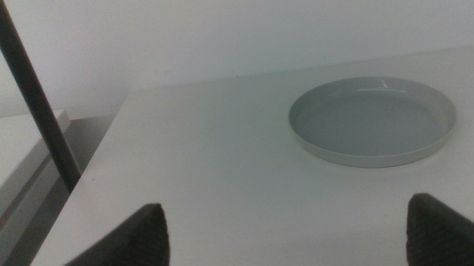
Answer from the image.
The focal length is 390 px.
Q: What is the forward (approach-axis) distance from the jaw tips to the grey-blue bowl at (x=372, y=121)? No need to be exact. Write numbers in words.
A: fourteen inches
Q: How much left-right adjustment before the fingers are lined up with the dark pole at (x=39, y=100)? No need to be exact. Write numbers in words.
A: nine inches left
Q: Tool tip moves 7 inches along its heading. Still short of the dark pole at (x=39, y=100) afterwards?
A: yes
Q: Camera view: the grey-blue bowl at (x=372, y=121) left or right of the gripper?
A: right
